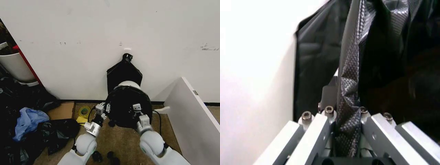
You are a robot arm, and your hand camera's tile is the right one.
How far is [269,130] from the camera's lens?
368mm

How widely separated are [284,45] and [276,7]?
0.074 metres

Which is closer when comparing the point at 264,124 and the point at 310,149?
the point at 310,149

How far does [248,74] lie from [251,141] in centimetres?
16.5

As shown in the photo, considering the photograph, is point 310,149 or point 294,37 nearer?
point 310,149

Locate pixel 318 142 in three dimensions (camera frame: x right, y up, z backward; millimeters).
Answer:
(-6, -28, -68)

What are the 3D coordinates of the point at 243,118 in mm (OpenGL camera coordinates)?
(-253, -80, -326)

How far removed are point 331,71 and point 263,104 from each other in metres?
0.226

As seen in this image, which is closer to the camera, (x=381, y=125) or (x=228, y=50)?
(x=381, y=125)

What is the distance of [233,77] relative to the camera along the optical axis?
0.290 meters

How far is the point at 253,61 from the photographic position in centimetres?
30.0

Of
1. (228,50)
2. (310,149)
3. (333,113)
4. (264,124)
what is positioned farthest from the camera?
(264,124)

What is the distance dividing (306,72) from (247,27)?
16.8 centimetres

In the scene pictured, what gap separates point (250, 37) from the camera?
0.935 feet

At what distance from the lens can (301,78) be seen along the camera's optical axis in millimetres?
311

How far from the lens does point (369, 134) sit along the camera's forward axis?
0.081 m

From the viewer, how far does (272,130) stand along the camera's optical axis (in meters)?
0.371

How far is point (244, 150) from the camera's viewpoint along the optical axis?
34.9cm

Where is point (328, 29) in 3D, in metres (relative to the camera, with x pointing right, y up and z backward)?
(-0.002, 0.122, -0.336)

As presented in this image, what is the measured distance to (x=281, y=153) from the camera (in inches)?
2.43

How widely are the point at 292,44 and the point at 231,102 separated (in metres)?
0.205

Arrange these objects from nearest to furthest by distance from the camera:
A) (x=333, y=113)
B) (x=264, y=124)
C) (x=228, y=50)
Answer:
(x=333, y=113) → (x=228, y=50) → (x=264, y=124)

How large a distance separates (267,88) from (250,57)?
7.8 centimetres
